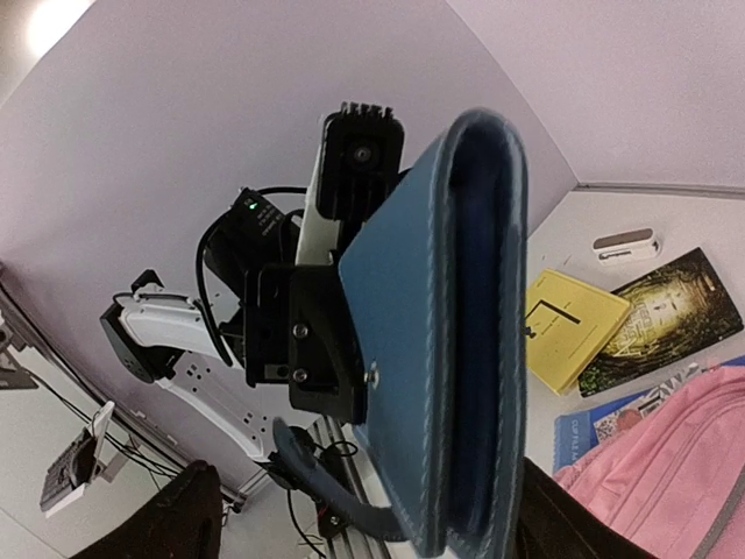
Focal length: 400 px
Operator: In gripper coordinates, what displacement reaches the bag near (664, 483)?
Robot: right by 21.4 cm, down by 13.6 cm, forward by 5.8 cm
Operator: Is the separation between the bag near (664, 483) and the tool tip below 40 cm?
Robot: yep
